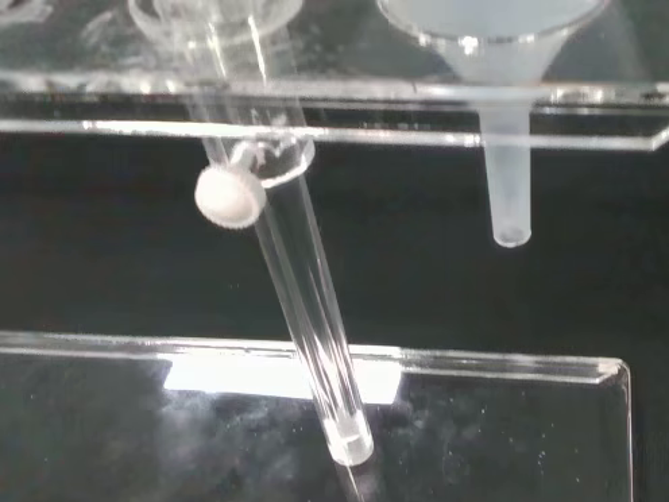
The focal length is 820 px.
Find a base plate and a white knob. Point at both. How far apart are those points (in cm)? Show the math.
Base plate: at (157, 455), depth: about 30.6 cm
White knob: at (229, 194), depth: about 16.7 cm
Difference across the image: about 9.6 cm
Depth difference = 30.6 - 16.7 = 13.9 cm
Distance = sqrt(difference across the image^2 + depth difference^2) = sqrt(9.6^2 + 13.9^2) = 16.9 cm
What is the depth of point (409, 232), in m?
0.380
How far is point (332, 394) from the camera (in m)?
0.265
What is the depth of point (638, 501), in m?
0.278
